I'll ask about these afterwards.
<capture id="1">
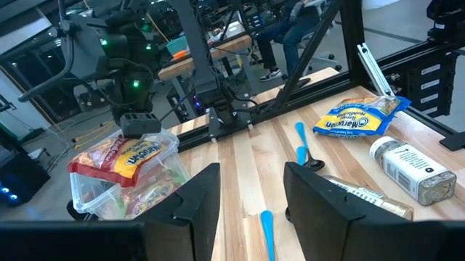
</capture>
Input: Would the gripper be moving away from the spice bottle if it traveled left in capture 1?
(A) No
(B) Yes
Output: (B) Yes
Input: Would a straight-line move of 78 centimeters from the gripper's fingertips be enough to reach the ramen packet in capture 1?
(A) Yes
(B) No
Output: (A) Yes
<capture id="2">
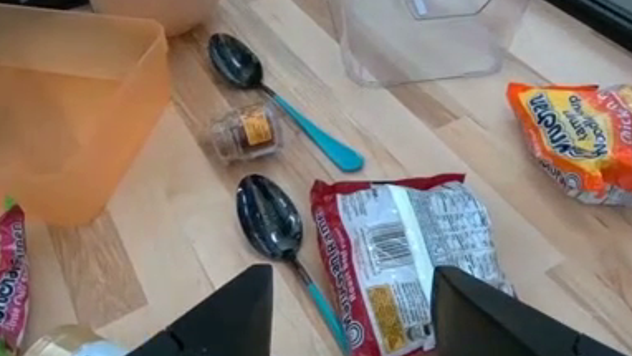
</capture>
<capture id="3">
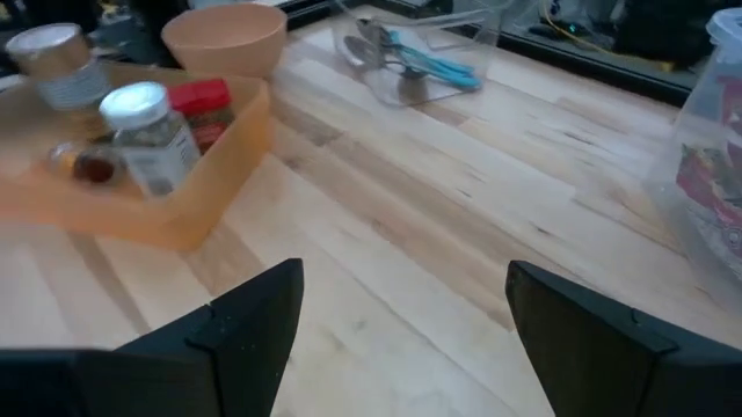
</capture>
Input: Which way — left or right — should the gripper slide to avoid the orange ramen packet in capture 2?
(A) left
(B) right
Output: (A) left
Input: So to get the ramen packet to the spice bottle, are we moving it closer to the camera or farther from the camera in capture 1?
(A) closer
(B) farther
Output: (A) closer
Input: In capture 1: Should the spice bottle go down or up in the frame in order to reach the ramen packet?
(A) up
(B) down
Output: (A) up
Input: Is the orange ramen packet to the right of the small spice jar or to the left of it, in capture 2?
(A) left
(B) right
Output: (B) right
